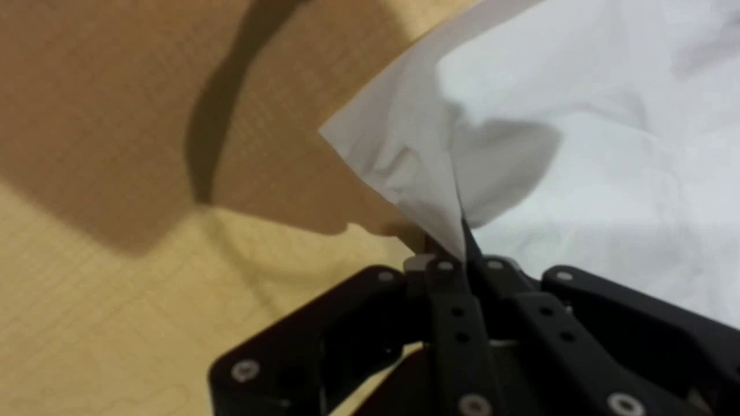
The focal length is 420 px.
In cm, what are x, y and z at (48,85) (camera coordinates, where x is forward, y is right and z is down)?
(13.8, -10.6, -4.0)

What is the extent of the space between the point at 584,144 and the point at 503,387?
0.118 metres

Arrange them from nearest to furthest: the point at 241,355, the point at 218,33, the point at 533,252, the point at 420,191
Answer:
the point at 241,355 < the point at 218,33 < the point at 420,191 < the point at 533,252

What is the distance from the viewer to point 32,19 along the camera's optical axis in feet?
0.428

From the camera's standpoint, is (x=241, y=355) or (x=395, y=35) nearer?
(x=241, y=355)

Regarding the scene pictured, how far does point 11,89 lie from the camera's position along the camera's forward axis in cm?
13.8

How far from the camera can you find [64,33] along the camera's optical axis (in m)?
0.133

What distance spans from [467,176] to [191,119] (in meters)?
0.103

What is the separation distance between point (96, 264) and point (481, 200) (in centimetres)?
15.4

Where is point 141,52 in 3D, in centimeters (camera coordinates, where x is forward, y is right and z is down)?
(13.6, -7.4, -5.1)

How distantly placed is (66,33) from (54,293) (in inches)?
4.01

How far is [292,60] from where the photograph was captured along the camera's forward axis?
0.141 meters

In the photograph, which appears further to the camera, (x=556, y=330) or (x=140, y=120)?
(x=140, y=120)

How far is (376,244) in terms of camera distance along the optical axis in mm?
174

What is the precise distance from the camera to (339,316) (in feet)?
0.337

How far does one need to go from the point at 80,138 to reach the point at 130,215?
0.103 feet

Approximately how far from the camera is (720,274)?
7.48 inches

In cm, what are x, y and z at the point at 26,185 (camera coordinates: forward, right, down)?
(15.2, -12.3, -0.9)

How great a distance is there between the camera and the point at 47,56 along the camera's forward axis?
13.5 centimetres

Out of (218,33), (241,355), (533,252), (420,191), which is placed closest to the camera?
(241,355)

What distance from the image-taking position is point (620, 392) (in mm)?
72

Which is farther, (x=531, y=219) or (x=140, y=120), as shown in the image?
(x=531, y=219)

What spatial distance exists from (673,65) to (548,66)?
0.152 feet
